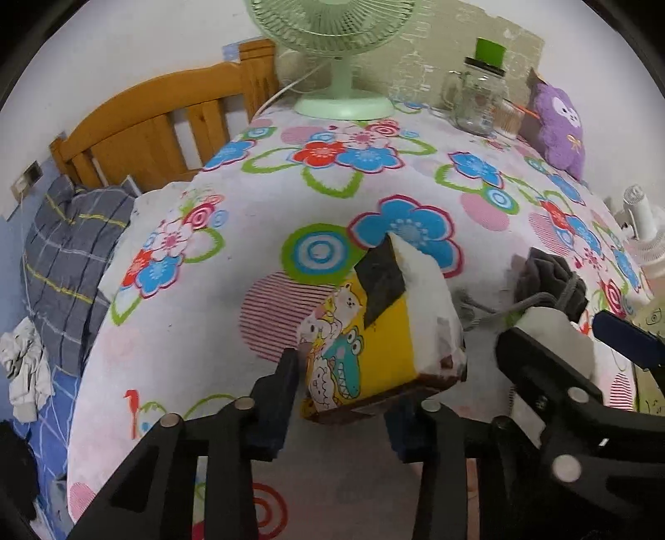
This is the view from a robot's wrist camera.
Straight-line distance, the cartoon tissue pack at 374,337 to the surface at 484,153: 362 mm.
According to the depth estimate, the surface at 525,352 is 70 mm from the camera.
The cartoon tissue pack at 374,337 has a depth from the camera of 69 mm.
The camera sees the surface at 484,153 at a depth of 284 mm.
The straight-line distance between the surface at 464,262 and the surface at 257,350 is 147 mm.
